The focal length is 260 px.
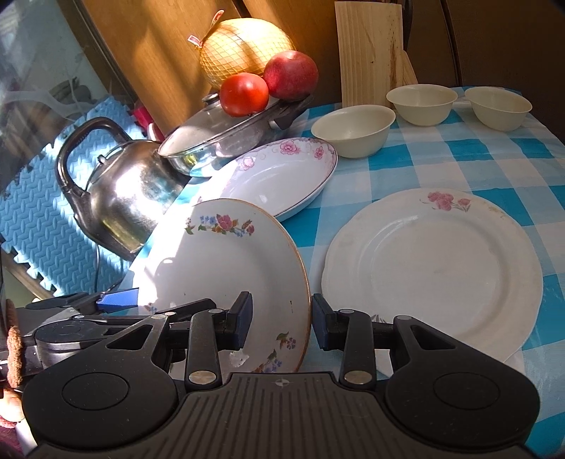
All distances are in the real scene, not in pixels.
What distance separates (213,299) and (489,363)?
17.2 cm

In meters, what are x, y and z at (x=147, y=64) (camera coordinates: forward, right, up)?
(0.505, -0.342, 0.448)

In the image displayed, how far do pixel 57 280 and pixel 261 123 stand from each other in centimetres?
59.3

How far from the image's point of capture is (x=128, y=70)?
51.9 cm

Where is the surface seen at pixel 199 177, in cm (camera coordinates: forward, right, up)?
(47.8, -15.6, 11.7)

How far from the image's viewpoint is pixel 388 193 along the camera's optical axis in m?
0.265

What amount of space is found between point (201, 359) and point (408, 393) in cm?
5.4

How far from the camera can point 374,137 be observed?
28.7 centimetres

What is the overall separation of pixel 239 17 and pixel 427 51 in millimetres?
385

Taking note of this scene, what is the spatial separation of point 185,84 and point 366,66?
0.434m

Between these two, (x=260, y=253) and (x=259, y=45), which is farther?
(x=259, y=45)

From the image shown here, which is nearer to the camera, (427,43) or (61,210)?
(427,43)

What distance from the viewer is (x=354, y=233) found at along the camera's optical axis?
224 mm

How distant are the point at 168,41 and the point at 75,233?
529 mm

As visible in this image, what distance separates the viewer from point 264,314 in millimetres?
156

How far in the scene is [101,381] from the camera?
0.046 metres

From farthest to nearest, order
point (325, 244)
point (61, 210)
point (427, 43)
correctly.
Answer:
1. point (61, 210)
2. point (427, 43)
3. point (325, 244)

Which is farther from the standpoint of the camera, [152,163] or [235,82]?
[152,163]

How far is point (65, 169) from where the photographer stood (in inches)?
13.90

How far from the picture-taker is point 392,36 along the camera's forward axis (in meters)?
0.308

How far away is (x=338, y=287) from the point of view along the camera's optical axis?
0.193 meters

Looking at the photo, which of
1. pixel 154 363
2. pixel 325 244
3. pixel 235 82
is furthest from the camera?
pixel 235 82

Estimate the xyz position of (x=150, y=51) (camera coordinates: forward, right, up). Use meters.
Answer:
(0.475, -0.325, 0.468)
